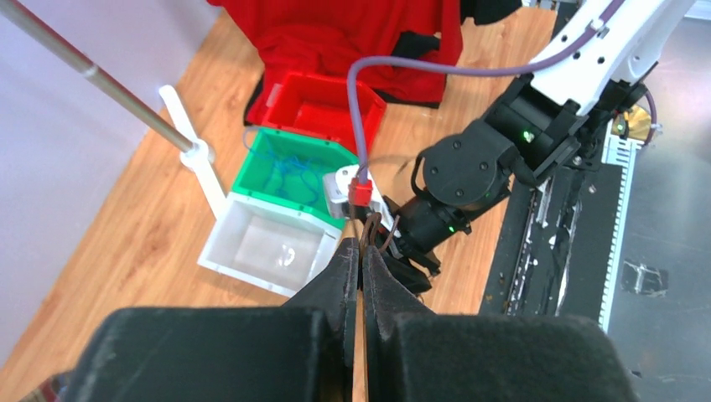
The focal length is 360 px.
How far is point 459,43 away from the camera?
542 millimetres

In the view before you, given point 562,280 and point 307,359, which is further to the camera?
point 562,280

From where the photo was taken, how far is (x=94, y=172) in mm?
653

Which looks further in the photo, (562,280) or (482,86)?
(482,86)

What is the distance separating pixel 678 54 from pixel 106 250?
1071 mm

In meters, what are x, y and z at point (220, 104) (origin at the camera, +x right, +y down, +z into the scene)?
(-0.288, -0.204, 0.731)

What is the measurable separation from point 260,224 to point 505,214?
40.6cm

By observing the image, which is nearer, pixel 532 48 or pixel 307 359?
pixel 307 359

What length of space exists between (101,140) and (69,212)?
139 millimetres

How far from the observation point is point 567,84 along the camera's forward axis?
0.302 metres

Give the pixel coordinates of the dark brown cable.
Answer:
(366, 229)

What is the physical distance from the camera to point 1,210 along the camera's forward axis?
53.7cm

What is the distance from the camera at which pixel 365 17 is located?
576 millimetres

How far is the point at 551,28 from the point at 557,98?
0.490m

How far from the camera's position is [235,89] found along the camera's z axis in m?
0.739

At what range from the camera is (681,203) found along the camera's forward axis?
0.537 metres

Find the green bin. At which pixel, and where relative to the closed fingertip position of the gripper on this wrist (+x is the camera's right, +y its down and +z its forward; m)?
(289, 172), offset (-0.129, -0.077, 0.500)

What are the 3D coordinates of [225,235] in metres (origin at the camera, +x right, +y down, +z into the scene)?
(-0.215, 0.049, 0.568)

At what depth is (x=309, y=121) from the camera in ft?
2.238
